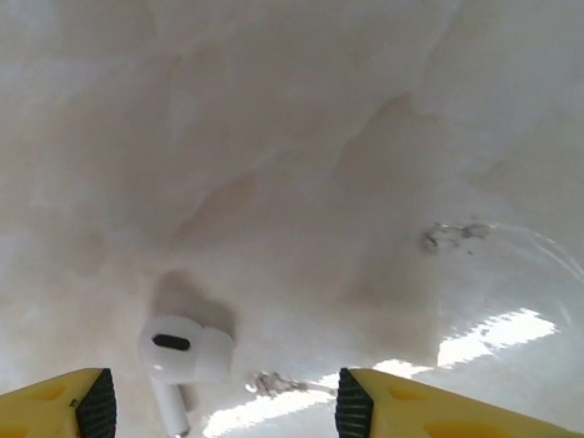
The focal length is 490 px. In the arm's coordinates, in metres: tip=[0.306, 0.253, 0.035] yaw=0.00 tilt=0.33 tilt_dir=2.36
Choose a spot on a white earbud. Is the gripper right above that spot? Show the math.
White earbud: pixel (176, 358)
Where the gripper would land: (251, 331)
Gap right in the image ~ -0.018 m
Gap up in the image ~ -0.008 m
Image right, in the arm's axes = (cos(yaw), sin(yaw)) = (cos(0.00), sin(0.00)) = (1.000, 0.000)
Image up, in the arm's axes = (-sin(yaw), cos(yaw)) = (0.000, 1.000)
Move = gap right * image right + gap up * image up = -0.018 * (1.000, 0.000) + (-0.008) * (0.000, 1.000) = (-0.018, -0.008) m
New position = tip + move = (0.306, 0.253) + (-0.018, -0.008) = (0.288, 0.245) m
Length of the move = sqrt((-0.018)**2 + (-0.008)**2) = 0.01970 m
Lined up (within 0.02 m)? 0.01970 < 0.02, so yes
